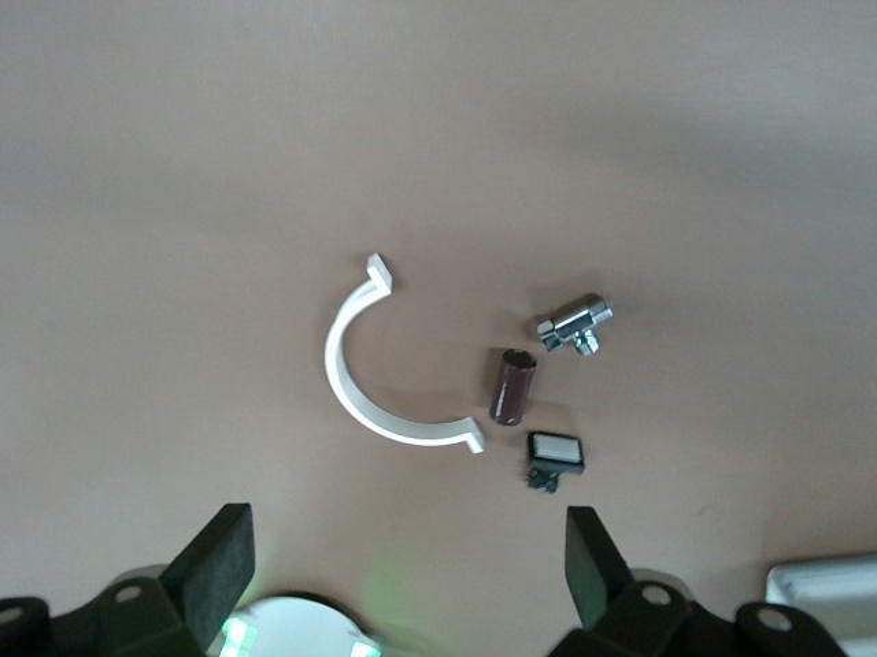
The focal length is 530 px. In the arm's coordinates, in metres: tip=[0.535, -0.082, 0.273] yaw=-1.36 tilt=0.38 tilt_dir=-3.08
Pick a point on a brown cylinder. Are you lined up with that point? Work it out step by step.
Brown cylinder: at (514, 385)
Going straight down, the gripper lands at: (449, 252)
Error right in the picture ~ 0.054 m
Error up in the picture ~ -0.108 m
Picture right, in the arm's axes = (cos(yaw), sin(yaw)) = (cos(-1.36), sin(-1.36)) = (0.209, -0.978)
Picture up, in the arm's axes = (-sin(yaw), cos(yaw)) = (0.978, 0.209)
Move = error right * picture right + error up * picture up = 0.054 * (0.209, -0.978) + (-0.108) * (0.978, 0.209) = (-0.094, -0.075) m
Goal = tip + move = (0.535, -0.082) + (-0.094, -0.075) = (0.441, -0.157) m
Distance to move = sqrt((-0.094)**2 + (-0.075)**2) = 0.120 m
Lined up (within 0.02 m)? 0.120 >= 0.02, so no
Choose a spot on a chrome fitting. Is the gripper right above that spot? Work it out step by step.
Chrome fitting: at (576, 323)
Going straight down, the gripper lands at: (449, 252)
Error right in the picture ~ 0.100 m
Error up in the picture ~ -0.053 m
Picture right, in the arm's axes = (cos(yaw), sin(yaw)) = (cos(-1.36), sin(-1.36)) = (0.209, -0.978)
Picture up, in the arm's axes = (-sin(yaw), cos(yaw)) = (0.978, 0.209)
Move = error right * picture right + error up * picture up = 0.100 * (0.209, -0.978) + (-0.053) * (0.978, 0.209) = (-0.031, -0.109) m
Goal = tip + move = (0.535, -0.082) + (-0.031, -0.109) = (0.504, -0.191) m
Distance to move = sqrt((-0.031)**2 + (-0.109)**2) = 0.113 m
Lined up (within 0.02 m)? 0.113 >= 0.02, so no
